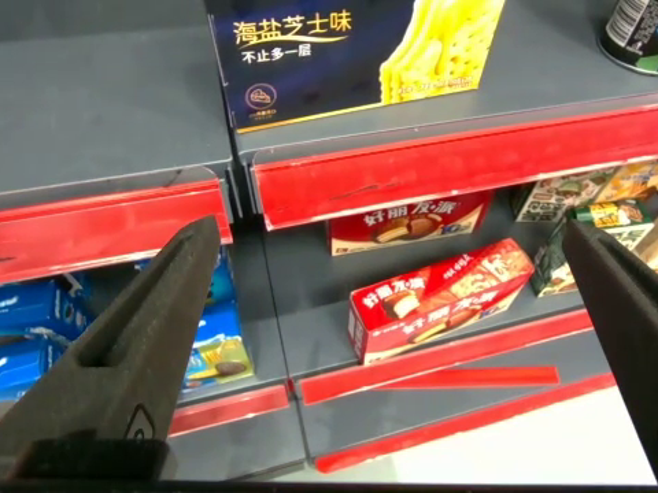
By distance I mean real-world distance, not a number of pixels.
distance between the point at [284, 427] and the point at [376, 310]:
17 inches
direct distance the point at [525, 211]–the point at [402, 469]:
27 inches
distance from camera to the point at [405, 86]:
11 inches
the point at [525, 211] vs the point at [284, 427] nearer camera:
the point at [525, 211]
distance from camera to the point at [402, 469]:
41 inches
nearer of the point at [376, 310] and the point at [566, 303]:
the point at [376, 310]
